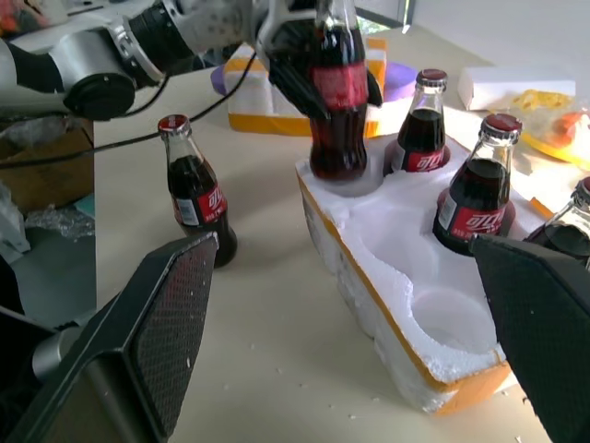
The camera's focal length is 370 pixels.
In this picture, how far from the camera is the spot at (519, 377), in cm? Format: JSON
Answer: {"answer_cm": 7.7}
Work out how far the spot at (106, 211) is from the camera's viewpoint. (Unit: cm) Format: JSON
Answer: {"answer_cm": 49.1}
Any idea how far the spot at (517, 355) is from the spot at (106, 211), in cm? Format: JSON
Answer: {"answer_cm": 51.1}
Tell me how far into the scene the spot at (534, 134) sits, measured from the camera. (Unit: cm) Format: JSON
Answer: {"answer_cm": 50.0}
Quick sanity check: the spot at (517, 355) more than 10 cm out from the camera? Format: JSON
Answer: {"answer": false}
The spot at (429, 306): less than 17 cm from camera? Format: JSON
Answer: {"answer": false}
